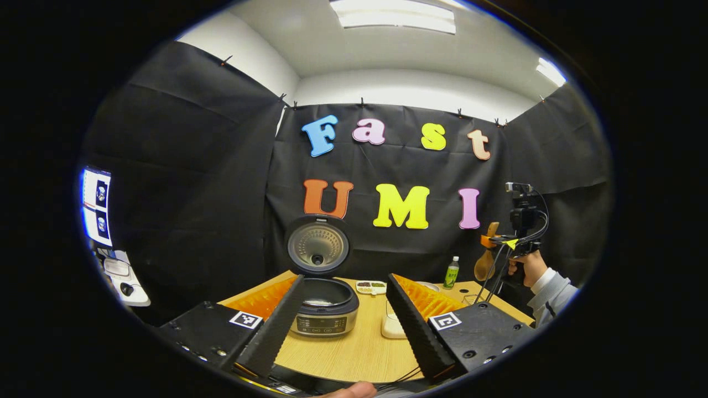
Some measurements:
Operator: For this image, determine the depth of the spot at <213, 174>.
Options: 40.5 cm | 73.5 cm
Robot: 73.5 cm
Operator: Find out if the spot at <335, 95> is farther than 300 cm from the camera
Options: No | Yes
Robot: No
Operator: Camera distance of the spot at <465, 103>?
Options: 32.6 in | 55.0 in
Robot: 55.0 in
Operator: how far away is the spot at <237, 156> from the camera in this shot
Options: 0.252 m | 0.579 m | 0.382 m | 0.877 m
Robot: 0.877 m
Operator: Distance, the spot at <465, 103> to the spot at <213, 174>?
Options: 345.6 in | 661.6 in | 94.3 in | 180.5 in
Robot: 94.3 in
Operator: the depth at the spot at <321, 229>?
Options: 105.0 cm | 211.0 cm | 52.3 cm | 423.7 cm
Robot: 52.3 cm
